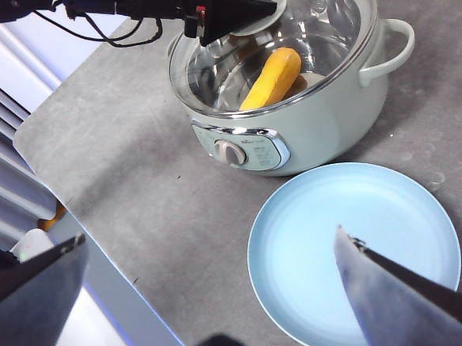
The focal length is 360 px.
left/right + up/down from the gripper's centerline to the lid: 14.6 cm to the right / 9.3 cm up
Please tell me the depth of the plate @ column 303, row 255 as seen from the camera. Approximately 39.2 cm
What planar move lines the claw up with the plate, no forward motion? 9.8 cm to the right / 15.2 cm down
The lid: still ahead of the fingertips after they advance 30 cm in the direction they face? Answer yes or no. Yes
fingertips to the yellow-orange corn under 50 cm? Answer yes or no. Yes
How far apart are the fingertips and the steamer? Approximately 25.5 cm
